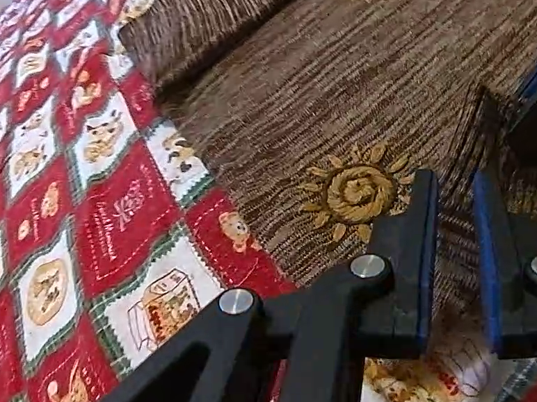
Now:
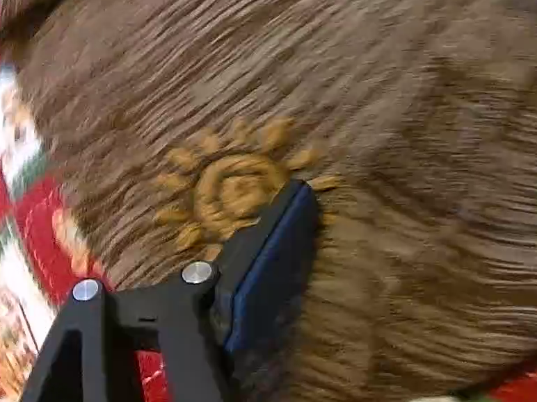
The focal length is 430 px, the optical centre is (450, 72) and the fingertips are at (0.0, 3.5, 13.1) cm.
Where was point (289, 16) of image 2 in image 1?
[386, 75]
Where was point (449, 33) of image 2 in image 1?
[500, 78]
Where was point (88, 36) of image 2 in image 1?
[237, 97]
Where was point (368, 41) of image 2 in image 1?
[442, 88]
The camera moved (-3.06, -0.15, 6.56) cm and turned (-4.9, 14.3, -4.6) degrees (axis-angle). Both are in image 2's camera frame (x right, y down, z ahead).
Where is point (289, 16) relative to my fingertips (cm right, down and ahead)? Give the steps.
Match in image 1: (386, 75)
Lens distortion: too large to triangulate
Estimated depth ≈ 15.4 cm
Right of the camera ≈ -6.1 cm
Down from the camera ≈ -2.2 cm
Offset = (right, down, depth) - fingertips = (-6.1, -2.2, 15.4) - (0.0, 3.5, 13.1) = (-6.1, -5.7, 2.3) cm
Between the fingers? no
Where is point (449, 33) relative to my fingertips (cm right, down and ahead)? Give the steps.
Match in image 1: (500, 78)
Lens distortion: small
Corrected for the turn = (500, 78) rotated by (4.9, -14.3, 4.6) degrees = (393, 41)
Shift in x = 393 - 449 = -56 px
Pixels from centre = 393 - 450 = -57 px
Depth = (focal length * move right - pixels from centre * move ahead) / shift = (430 * (-3.06) - (-57) * 6.56) / (-56) = (-1315.8 - (-373.92)) / (-56) = -941.88 / (-56) = 16.8 cm
Right of the camera = (x - centre x) * depth / focal length = (449 - 450) * 16.8 / 430 = 0.0 cm
Down from the camera = (y - centre y) * depth / focal length = (33 - 72) * 16.8 / 430 = -1.5 cm
Offset = (right, down, depth) - fingertips = (0.0, -1.5, 16.8) - (0.0, 3.5, 13.1) = (0.0, -5.0, 3.7) cm
Between the fingers? no
